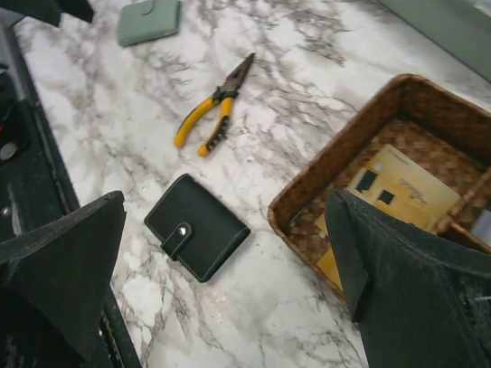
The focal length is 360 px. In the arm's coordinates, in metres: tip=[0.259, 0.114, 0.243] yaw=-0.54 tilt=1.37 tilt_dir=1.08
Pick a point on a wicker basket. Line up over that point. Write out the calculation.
Wicker basket: at (469, 148)
Where the gripper would land: (300, 281)
Offset right in the image ≈ 0.176 m
Offset up in the image ≈ 0.108 m
Image right, in the arm's axes = (cos(yaw), sin(yaw)) = (cos(-0.54), sin(-0.54)) = (0.858, -0.514)
Image up, in the arm's axes = (-sin(yaw), cos(yaw)) = (0.514, 0.858)
Move = offset right * image right + offset up * image up = 0.176 * (0.858, -0.514) + 0.108 * (0.514, 0.858) = (0.207, 0.002) m
Target = tip + move = (0.259, 0.114) + (0.207, 0.002) = (0.466, 0.116) m
Distance to move = sqrt(0.207^2 + 0.002^2) = 0.207 m
Lined up before the move (within 0.02 m)? 0.207 >= 0.02, so no
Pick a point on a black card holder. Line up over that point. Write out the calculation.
Black card holder: at (196, 228)
Where the gripper would land: (300, 281)
Offset right in the image ≈ -0.103 m
Offset up in the image ≈ 0.057 m
Image right, in the arm's axes = (cos(yaw), sin(yaw)) = (cos(-0.54), sin(-0.54)) = (0.858, -0.514)
Image up, in the arm's axes = (-sin(yaw), cos(yaw)) = (0.514, 0.858)
Move = offset right * image right + offset up * image up = -0.103 * (0.858, -0.514) + 0.057 * (0.514, 0.858) = (-0.059, 0.102) m
Target = tip + move = (0.259, 0.114) + (-0.059, 0.102) = (0.200, 0.216) m
Distance to move = sqrt((-0.059)^2 + 0.102^2) = 0.118 m
Lined up before the move (within 0.02 m)? 0.118 >= 0.02, so no
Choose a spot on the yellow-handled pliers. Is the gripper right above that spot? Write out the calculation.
Yellow-handled pliers: at (224, 96)
Where the gripper would land: (300, 281)
Offset right in the image ≈ -0.073 m
Offset up in the image ≈ 0.228 m
Image right, in the arm's axes = (cos(yaw), sin(yaw)) = (cos(-0.54), sin(-0.54)) = (0.858, -0.514)
Image up, in the arm's axes = (-sin(yaw), cos(yaw)) = (0.514, 0.858)
Move = offset right * image right + offset up * image up = -0.073 * (0.858, -0.514) + 0.228 * (0.514, 0.858) = (0.055, 0.233) m
Target = tip + move = (0.259, 0.114) + (0.055, 0.233) = (0.314, 0.347) m
Distance to move = sqrt(0.055^2 + 0.233^2) = 0.239 m
Lined up (within 0.02 m)? 0.239 >= 0.02, so no
